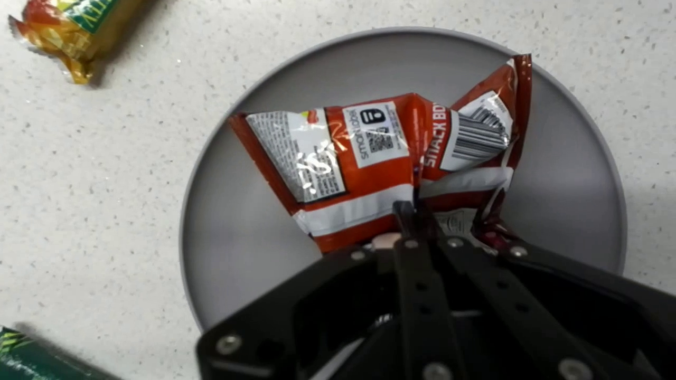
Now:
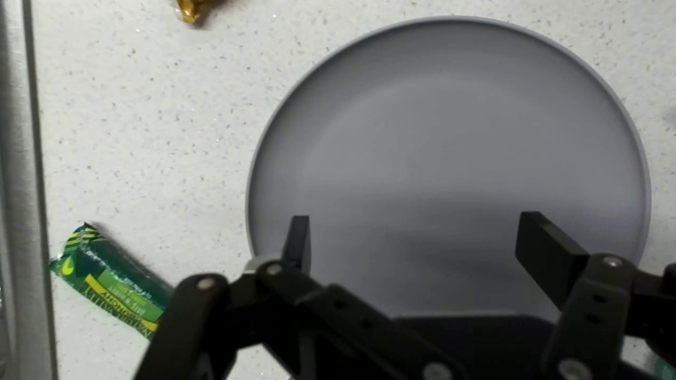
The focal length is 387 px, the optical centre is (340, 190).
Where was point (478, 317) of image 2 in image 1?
on the gripper
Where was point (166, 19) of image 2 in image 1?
[58, 84]
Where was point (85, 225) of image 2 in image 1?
[4, 329]
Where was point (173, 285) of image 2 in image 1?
[122, 377]
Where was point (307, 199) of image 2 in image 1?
[254, 254]
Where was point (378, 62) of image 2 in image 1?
[302, 92]
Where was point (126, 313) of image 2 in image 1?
out of view
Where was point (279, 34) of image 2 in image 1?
[188, 79]
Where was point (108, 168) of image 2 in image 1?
[22, 259]
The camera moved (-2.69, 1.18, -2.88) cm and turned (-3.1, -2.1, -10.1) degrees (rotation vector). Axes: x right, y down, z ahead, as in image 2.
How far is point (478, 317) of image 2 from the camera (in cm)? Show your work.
In image 1: it moves with the camera, so can't triangulate
Depth by eye ≈ 9.7 cm
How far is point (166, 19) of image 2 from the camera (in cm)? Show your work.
In image 1: (58, 84)
Lens distortion: small
Corrected for the turn = (58, 84) rotated by (3.1, 2.1, 10.1) degrees = (98, 17)
Disparity in x = 98 - 166 = -68 px
Pixels from centre = 98 - 340 = -242 px
Depth = (focal length · move right - pixels from centre · move ahead) / disparity = (387 · (-2.69) - (-242) · (-2.88)) / (-68) = (-1041.03 - 696.96) / (-68) = -1737.99 / (-68) = 25.6 cm
